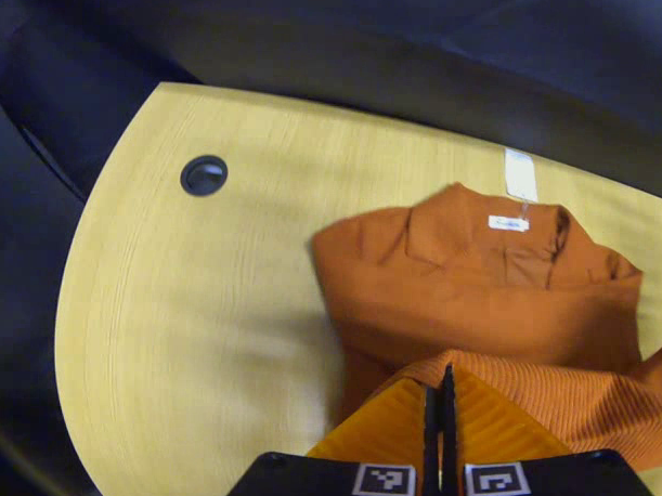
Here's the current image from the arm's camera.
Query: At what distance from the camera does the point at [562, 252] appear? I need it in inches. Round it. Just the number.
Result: 14
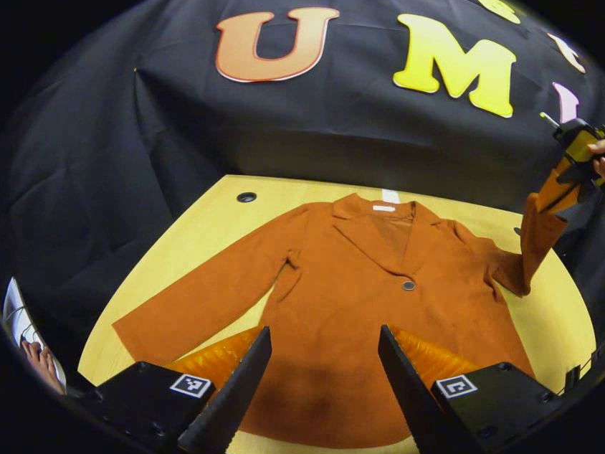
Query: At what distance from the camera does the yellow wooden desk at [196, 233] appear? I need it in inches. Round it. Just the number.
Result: 19
